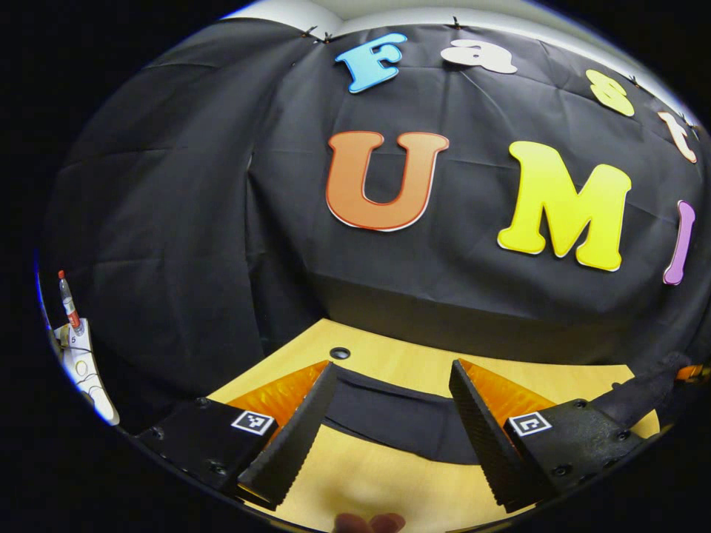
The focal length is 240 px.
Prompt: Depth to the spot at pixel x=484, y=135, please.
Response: 42.8 cm

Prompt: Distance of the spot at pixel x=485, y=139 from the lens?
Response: 43.1 cm

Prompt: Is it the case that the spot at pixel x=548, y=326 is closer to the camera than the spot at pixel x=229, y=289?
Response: yes

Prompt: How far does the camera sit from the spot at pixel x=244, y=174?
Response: 66.2 cm

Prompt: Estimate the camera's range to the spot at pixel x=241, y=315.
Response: 74.9 cm

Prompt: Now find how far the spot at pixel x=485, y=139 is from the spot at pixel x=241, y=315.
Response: 94.0 cm

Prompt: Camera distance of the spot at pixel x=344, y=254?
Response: 63.6 cm

